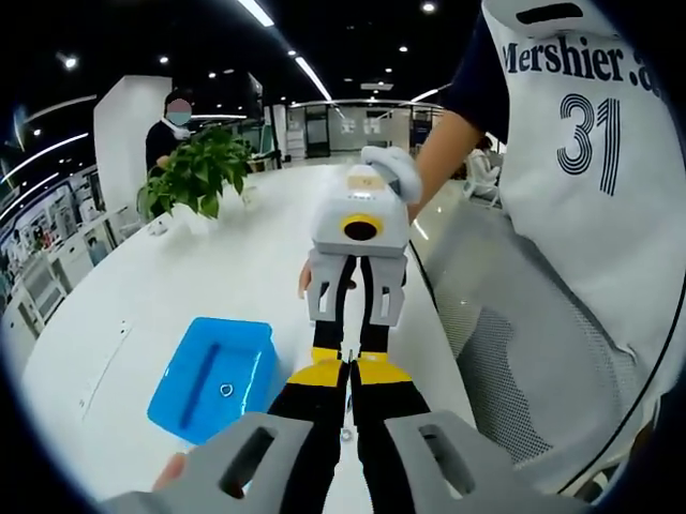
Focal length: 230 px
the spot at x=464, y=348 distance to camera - 28 centimeters
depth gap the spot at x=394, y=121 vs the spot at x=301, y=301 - 470 centimeters
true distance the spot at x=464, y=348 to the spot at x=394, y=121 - 619 centimeters
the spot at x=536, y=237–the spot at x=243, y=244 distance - 62 centimeters
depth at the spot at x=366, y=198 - 14 centimeters
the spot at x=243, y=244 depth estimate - 56 centimeters
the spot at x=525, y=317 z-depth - 22 centimeters
